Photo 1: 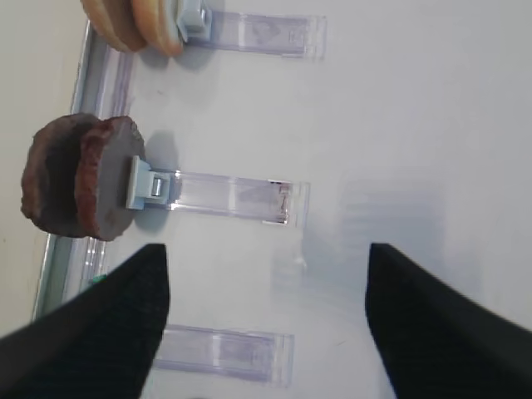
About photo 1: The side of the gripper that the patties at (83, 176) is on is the left.
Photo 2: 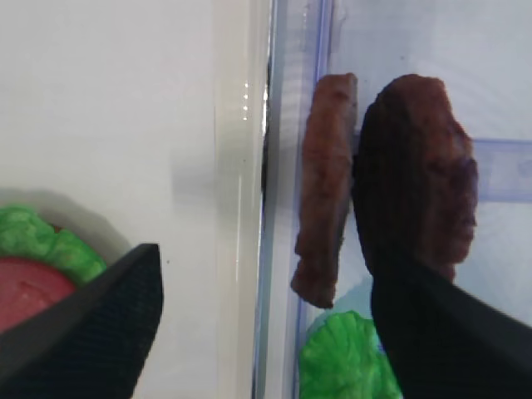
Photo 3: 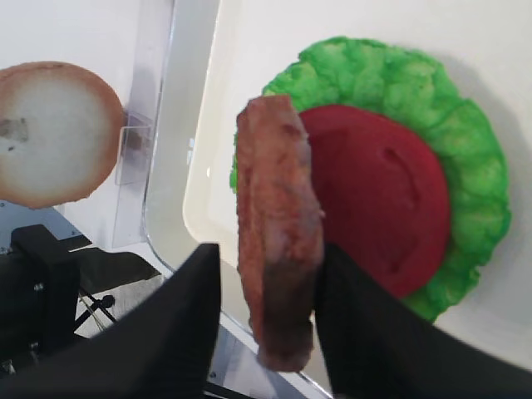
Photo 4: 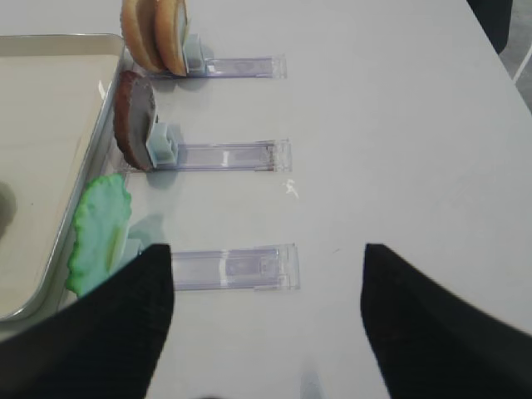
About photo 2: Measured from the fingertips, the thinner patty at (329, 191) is 1.2 inches away.
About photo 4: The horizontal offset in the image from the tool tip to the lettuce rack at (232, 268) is 1.2 inches left.
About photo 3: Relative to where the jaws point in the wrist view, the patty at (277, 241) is 0.7 inches up.
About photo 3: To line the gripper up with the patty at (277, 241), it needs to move 0.1 inches right.
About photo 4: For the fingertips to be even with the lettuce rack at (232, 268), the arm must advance 7.6 inches.
